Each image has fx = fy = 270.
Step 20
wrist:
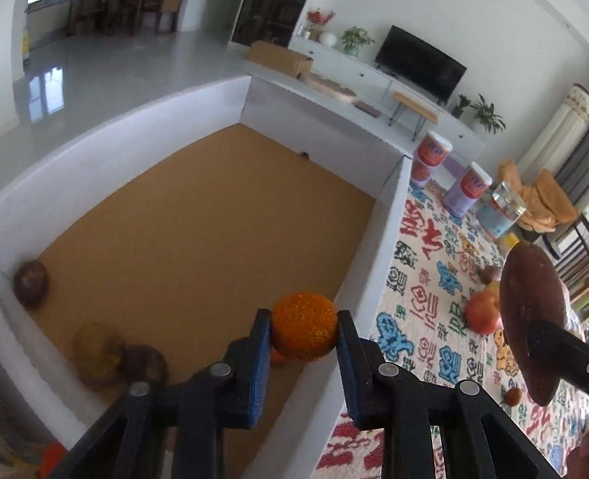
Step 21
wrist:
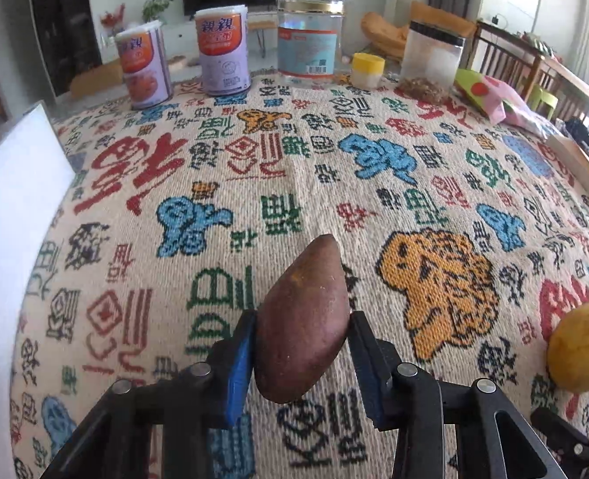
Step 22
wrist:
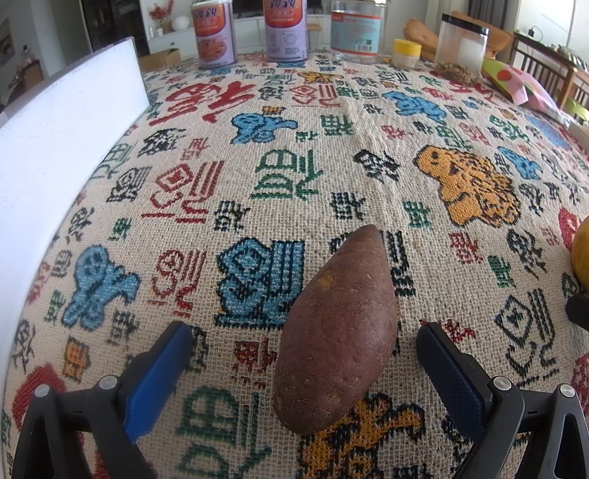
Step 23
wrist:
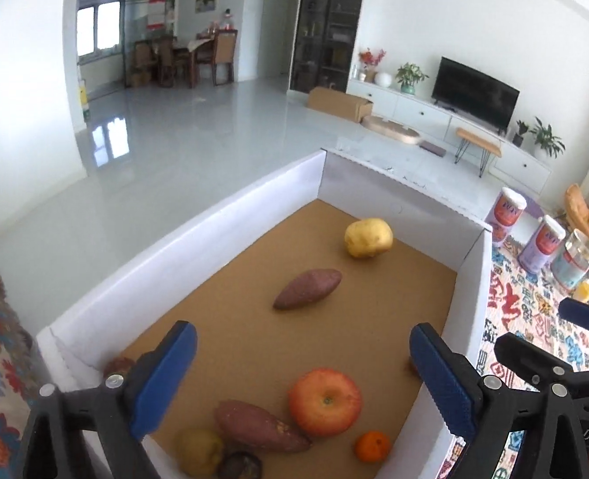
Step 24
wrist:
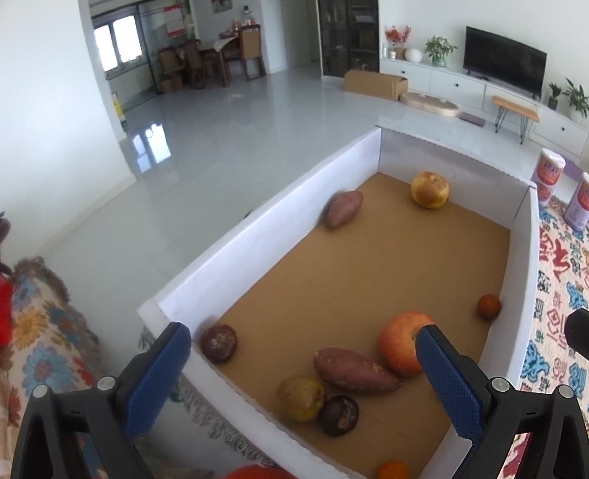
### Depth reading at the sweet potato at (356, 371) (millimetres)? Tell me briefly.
Approximately 223 mm.

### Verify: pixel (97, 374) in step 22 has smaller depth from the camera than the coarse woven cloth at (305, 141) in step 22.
Yes

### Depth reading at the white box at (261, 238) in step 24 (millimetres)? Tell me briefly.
Its depth is about 314 mm.

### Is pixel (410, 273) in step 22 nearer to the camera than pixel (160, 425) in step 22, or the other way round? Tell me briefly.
Pixel (160, 425) in step 22 is in front.

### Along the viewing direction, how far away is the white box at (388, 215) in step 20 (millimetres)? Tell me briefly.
Around 262 mm.

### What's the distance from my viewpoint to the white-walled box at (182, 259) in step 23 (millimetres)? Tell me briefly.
Somewhere near 272 mm.

